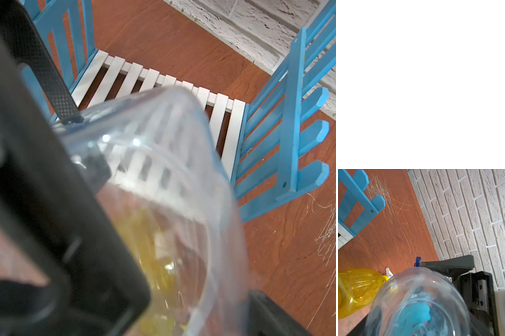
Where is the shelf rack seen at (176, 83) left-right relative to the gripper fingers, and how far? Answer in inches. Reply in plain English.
2.5 in to the right.

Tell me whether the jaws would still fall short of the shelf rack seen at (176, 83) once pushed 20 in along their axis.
no

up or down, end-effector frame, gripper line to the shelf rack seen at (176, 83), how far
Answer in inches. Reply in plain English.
Approximately 1.8 in up.

